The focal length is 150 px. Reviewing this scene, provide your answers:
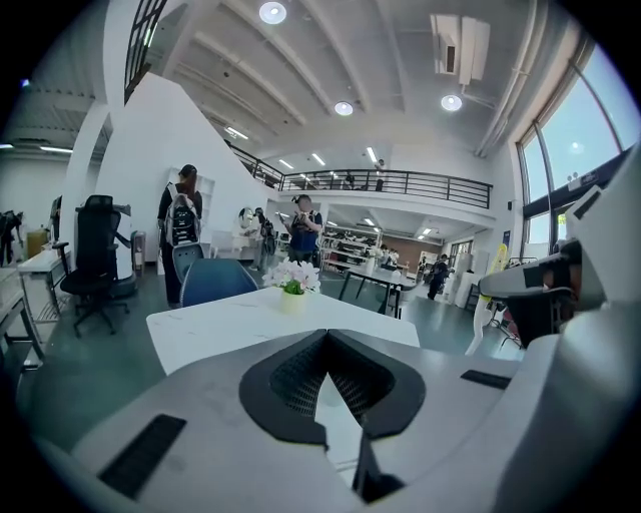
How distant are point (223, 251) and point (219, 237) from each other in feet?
0.97

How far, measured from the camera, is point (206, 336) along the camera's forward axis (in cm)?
29.3

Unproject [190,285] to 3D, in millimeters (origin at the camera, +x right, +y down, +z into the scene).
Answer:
(-635, 142, 581)

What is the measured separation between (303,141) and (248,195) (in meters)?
4.23

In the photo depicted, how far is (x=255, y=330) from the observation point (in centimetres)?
37.9

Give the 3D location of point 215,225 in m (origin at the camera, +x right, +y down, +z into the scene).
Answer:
(-2.300, -0.634, 2.805)

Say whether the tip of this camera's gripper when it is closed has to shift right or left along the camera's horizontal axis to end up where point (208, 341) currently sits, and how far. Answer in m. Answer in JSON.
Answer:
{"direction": "left", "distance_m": 0.281}

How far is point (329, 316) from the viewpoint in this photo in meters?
0.56

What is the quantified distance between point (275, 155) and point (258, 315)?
809.7cm

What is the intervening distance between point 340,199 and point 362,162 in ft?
11.26

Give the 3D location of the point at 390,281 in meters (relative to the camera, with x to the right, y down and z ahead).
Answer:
(0.766, 0.294, 1.648)

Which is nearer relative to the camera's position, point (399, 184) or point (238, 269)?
point (238, 269)

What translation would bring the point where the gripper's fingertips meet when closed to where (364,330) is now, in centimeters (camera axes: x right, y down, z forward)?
(13.7, 21.4, 38.9)

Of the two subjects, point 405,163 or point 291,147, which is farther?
point 291,147

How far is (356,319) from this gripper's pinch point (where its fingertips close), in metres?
0.52

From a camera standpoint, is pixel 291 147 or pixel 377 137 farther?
pixel 291 147

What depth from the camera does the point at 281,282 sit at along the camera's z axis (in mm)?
491

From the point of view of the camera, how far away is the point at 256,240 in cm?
335.2

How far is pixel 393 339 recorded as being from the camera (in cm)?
46.0

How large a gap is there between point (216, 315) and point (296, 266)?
0.30 metres

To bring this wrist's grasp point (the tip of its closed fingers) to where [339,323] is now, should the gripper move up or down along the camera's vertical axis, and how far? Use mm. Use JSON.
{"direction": "down", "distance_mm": 194}

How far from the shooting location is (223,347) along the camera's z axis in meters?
0.28

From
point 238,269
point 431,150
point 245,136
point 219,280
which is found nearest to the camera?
point 219,280

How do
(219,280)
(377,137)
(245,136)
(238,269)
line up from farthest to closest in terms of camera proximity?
1. (245,136)
2. (377,137)
3. (238,269)
4. (219,280)

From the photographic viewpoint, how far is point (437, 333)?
191.4 cm

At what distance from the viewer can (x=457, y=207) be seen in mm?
3109

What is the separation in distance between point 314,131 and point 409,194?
4.66 m
